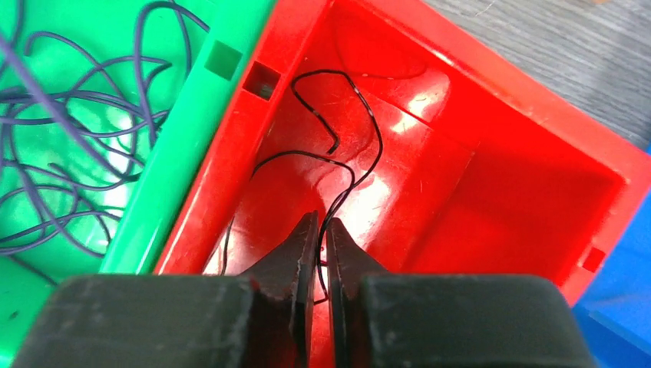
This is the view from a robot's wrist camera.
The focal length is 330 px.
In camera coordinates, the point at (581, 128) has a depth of 3.6 in.
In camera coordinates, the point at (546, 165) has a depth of 4.6 in.
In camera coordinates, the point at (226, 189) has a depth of 3.2 in.
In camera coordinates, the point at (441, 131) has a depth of 6.4 in.
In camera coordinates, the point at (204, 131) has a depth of 3.1 in.
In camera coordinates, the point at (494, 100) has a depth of 3.6 in.
